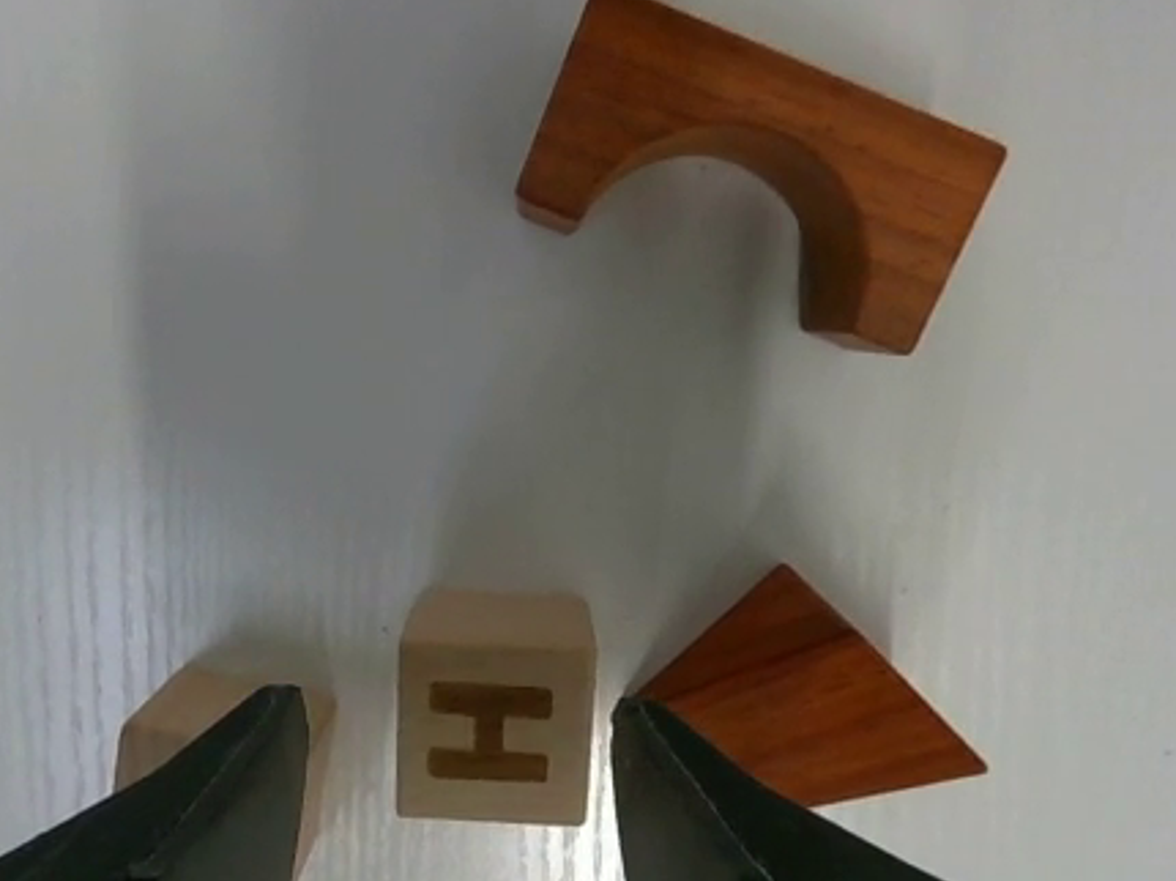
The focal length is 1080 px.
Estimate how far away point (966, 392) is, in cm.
17.5
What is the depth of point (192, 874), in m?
0.091
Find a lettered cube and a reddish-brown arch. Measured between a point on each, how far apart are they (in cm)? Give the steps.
Lettered cube: pixel (493, 666), depth ≈ 16.0 cm
Reddish-brown arch: pixel (882, 181), depth ≈ 14.2 cm
Offset in the image plane ≈ 8.3 cm
Depth offset = 16.0 - 14.2 = 1.8 cm
Distance = √(offset in the image plane² + depth offset²) = √(8.3² + 1.8²) = 8.5 cm
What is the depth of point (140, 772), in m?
0.167
